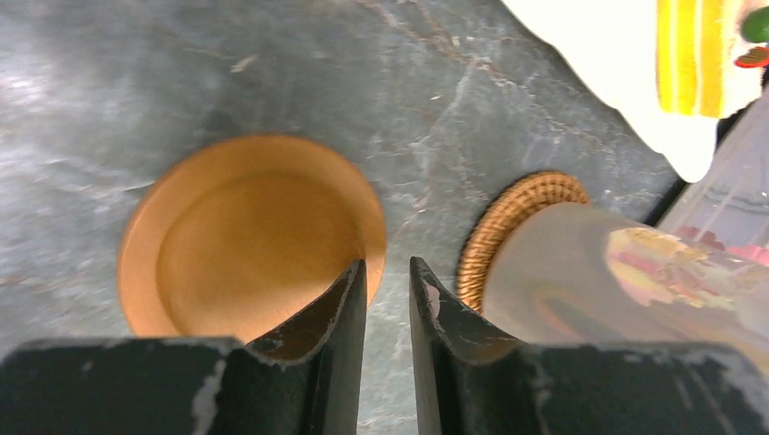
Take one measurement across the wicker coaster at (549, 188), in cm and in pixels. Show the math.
Actual size ≈ 8.1 cm
Edge pixels: (457, 286), (569, 175)
Size in pixels = √((569 - 457)² + (286 - 175)²) = 158 px
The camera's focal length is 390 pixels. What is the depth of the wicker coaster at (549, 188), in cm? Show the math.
Depth = focal length × actual size / size in pixels = 390 × 8.1 / 158 = 20.0 cm
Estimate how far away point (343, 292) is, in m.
0.108
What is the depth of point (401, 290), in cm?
17.6
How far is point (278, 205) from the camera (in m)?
0.130
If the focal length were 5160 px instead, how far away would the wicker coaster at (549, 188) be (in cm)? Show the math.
Depth = focal length × actual size / size in pixels = 5160 × 8.1 / 158 = 264.5 cm
